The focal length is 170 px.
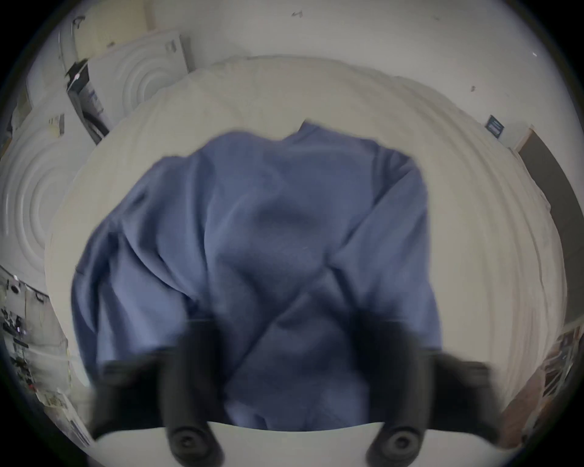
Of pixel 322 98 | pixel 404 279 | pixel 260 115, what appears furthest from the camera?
pixel 322 98

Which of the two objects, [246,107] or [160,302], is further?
[246,107]

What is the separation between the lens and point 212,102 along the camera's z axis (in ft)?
0.735

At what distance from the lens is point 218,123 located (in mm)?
185

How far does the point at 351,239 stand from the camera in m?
0.148

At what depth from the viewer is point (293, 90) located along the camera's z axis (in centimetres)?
23.5

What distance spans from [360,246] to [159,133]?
0.332 m

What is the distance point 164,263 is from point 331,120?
255mm

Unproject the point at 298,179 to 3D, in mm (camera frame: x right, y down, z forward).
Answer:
(7, -55, 168)

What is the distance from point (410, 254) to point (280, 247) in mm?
123

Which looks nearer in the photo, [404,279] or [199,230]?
[404,279]

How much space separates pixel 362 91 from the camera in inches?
9.93

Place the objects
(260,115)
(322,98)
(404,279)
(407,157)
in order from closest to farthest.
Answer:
(404,279), (407,157), (260,115), (322,98)

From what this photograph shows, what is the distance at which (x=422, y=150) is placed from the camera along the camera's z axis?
6.57 inches

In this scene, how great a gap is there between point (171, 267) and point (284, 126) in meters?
0.197

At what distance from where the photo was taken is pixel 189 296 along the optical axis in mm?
141

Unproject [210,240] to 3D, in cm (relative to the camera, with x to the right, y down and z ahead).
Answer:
(-7.7, 0.6, 15.2)

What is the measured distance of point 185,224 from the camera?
0.158m

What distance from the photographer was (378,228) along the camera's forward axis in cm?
15.0

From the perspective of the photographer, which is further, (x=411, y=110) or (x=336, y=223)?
(x=411, y=110)

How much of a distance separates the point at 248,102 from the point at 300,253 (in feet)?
0.785

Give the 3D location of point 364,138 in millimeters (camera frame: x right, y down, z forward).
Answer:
(82, -110, 168)

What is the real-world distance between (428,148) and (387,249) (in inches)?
6.59
